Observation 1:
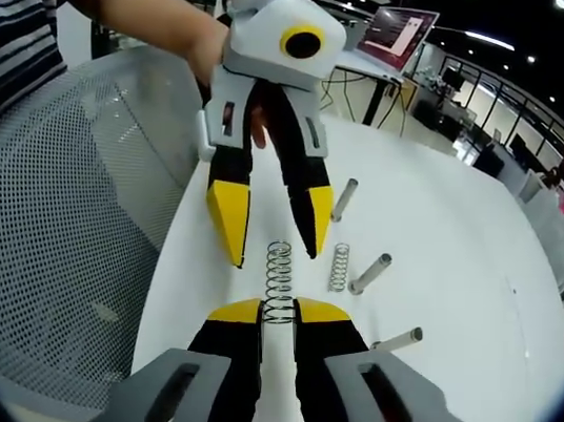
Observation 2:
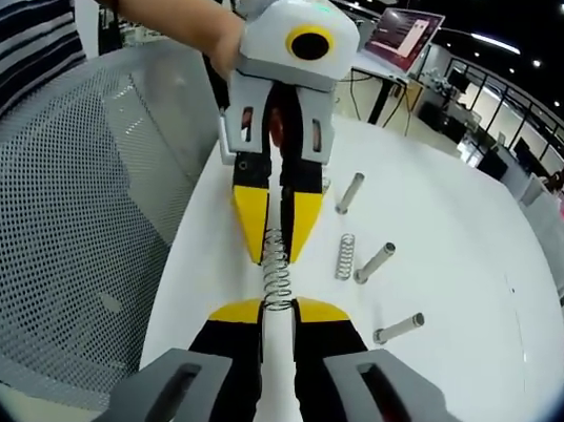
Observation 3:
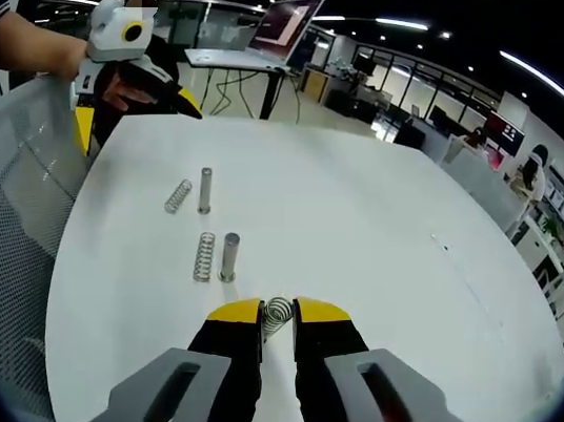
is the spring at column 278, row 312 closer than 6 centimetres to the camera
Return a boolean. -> False
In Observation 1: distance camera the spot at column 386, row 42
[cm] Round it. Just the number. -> 48
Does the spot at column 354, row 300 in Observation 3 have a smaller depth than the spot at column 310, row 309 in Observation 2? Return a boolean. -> False
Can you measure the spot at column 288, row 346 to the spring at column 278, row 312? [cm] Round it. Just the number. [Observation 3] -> 7
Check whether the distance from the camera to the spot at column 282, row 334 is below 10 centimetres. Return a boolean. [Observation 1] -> False
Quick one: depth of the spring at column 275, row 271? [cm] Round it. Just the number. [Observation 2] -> 14
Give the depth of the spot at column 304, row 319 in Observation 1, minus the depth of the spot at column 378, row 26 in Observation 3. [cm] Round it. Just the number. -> -374
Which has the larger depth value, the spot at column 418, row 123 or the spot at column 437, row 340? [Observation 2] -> spot at column 418, row 123
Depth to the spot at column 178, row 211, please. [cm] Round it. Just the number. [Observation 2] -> 25
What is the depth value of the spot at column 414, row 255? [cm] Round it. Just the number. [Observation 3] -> 31
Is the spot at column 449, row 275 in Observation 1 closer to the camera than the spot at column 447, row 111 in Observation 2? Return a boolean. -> True
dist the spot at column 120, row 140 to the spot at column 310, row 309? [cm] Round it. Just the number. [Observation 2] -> 22
